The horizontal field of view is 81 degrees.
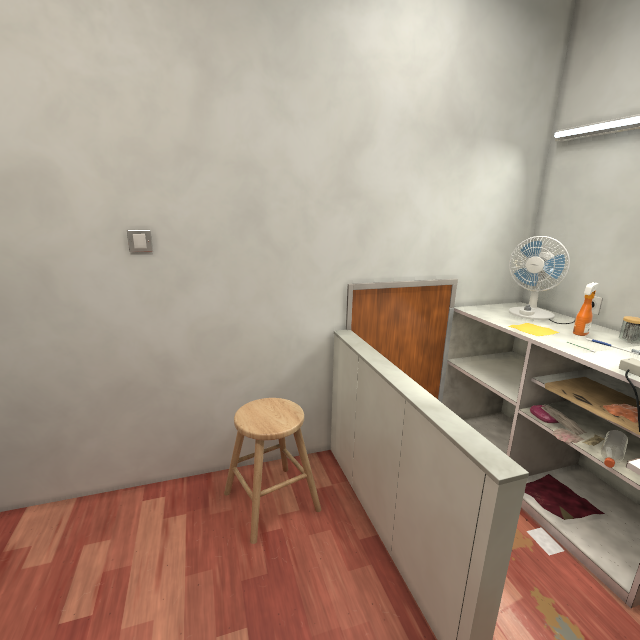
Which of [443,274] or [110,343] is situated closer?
[110,343]

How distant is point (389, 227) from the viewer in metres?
1.801

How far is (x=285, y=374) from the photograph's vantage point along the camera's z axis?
6.077 feet

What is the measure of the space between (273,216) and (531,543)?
1.717m

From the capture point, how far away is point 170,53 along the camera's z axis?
1345mm

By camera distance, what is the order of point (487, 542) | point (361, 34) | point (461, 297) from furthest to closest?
point (461, 297) > point (361, 34) > point (487, 542)

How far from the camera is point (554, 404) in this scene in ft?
5.624

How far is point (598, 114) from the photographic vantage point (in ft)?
5.602

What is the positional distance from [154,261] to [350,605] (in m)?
1.455

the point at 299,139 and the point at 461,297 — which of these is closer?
the point at 299,139

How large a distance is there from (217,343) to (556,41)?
2.158 meters

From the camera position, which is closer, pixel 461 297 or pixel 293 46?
pixel 293 46

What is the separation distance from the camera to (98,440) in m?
1.659

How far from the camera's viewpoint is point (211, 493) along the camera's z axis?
174.0 cm

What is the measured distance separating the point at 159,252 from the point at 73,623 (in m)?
1.292

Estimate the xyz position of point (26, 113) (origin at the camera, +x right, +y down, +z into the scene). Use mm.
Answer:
(-996, -701, 1269)

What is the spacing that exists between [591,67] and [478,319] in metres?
1.255

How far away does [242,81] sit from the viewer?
1439 mm

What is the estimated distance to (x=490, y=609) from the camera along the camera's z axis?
100.2cm

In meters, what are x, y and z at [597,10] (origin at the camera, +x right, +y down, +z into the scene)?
(1.245, -1.389, 1.679)

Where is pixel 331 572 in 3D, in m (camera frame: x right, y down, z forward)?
(0.042, 0.929, 1.376)

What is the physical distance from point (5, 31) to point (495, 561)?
2.125m

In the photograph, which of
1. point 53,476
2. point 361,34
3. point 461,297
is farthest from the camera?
point 461,297
